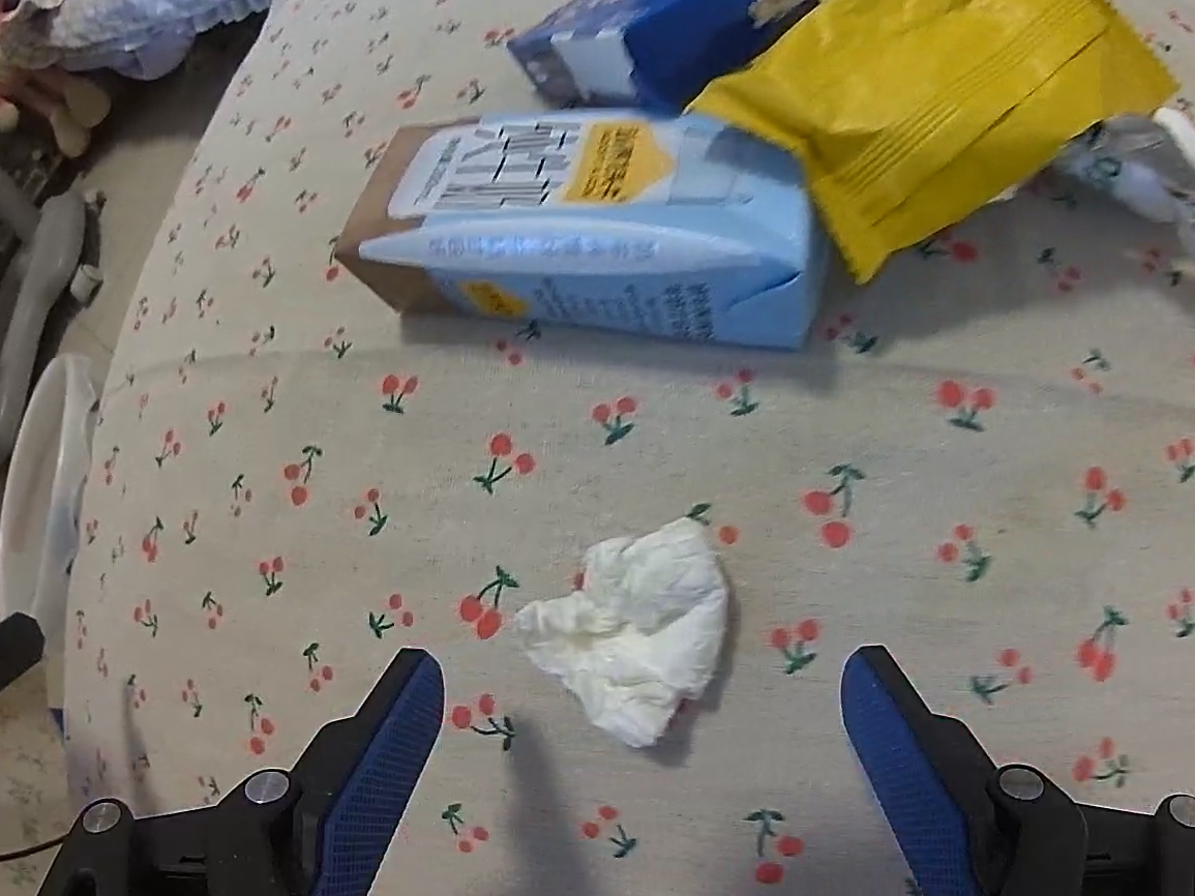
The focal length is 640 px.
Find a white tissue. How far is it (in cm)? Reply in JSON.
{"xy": [637, 637], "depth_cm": 12.9}
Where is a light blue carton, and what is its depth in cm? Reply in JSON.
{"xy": [615, 217], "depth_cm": 12.9}
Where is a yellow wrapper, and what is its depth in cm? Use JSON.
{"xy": [936, 82], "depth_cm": 10.4}
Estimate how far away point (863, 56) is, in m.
0.109
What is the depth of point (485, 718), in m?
0.148
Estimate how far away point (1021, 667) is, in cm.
12.3
